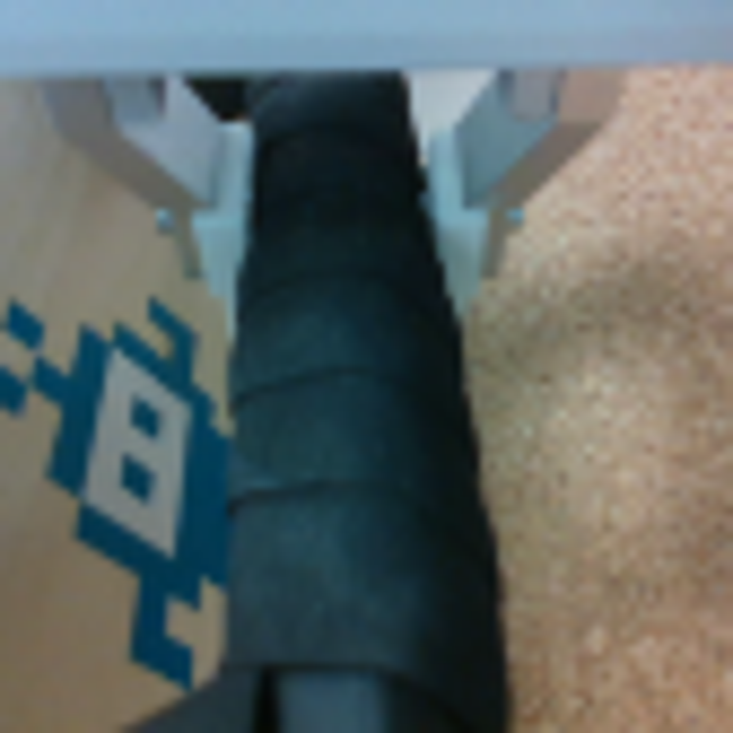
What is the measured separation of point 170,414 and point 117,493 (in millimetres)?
29

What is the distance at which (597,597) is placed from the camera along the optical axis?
238 millimetres

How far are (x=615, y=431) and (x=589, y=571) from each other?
4.2cm

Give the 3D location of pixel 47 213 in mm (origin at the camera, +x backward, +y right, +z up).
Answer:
(-231, -82, 39)

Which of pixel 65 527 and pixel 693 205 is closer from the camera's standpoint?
pixel 65 527

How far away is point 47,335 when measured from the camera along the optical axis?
0.730 ft

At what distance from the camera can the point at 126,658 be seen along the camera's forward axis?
0.207m

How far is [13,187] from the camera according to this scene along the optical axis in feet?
0.731

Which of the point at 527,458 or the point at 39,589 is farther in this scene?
the point at 527,458

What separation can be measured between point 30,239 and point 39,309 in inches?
0.70

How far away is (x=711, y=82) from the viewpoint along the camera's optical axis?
0.316 metres

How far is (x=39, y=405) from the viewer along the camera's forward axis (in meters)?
0.213

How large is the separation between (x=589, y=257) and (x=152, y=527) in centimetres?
16.7

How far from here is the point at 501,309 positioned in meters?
0.317

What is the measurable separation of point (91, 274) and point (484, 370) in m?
0.131

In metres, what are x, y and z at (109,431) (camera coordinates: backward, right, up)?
(-0.229, -0.066, -0.016)

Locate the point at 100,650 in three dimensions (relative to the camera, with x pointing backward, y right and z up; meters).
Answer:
(-0.204, -0.061, -0.063)

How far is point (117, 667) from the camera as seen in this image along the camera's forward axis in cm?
20.5

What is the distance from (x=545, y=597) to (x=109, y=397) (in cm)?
12.6

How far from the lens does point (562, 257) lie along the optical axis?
0.313 meters
